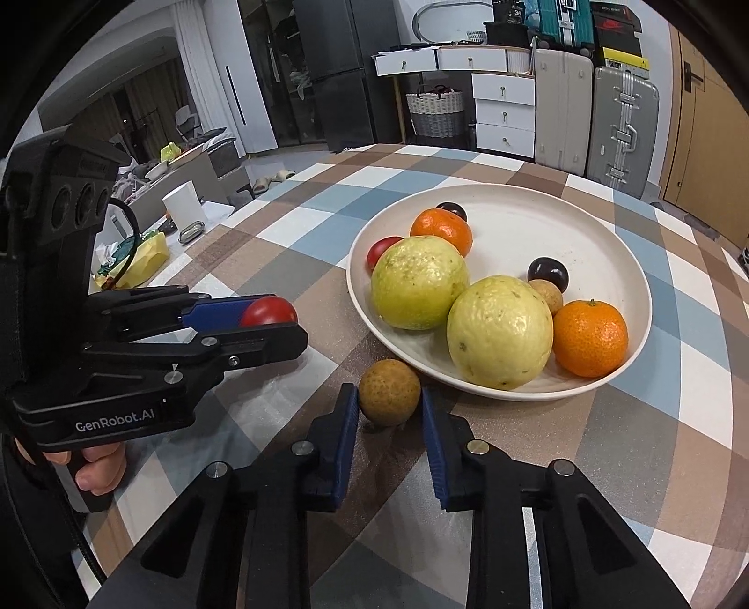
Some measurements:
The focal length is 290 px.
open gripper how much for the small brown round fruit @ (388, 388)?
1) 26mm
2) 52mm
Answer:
1) 26mm
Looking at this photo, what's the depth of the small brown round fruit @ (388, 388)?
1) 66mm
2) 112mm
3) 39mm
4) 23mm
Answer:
2) 112mm
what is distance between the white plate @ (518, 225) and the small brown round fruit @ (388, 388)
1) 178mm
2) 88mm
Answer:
1) 178mm
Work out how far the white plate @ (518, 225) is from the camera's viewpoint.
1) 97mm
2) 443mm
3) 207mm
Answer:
3) 207mm
